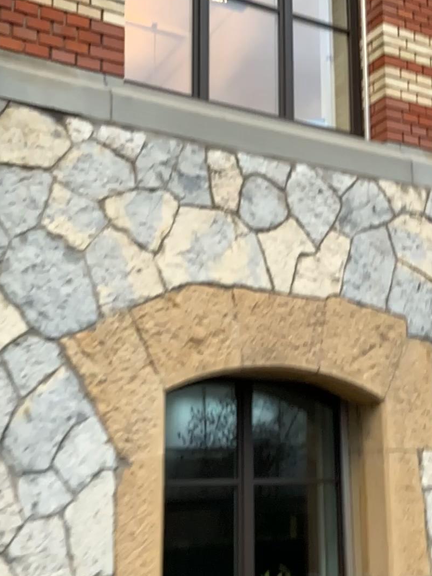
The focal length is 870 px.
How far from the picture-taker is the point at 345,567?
4819 mm

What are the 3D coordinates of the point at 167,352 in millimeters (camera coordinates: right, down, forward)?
(-234, 309, 4221)

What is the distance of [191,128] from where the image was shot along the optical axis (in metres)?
4.57

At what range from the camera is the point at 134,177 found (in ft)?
14.3

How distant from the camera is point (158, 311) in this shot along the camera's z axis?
4239mm

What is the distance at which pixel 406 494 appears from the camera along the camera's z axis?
4.68 meters

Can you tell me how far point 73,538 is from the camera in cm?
383

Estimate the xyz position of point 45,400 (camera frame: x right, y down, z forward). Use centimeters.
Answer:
(-75, 50, 391)

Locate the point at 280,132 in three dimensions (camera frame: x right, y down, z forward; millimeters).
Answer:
(361, -864, 4823)

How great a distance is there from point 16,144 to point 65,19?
80 centimetres

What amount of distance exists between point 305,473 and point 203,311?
1.24m

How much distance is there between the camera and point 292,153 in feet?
15.8

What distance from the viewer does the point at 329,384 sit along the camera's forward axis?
4708mm

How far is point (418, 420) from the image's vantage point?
481 centimetres

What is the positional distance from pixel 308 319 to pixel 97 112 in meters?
1.52
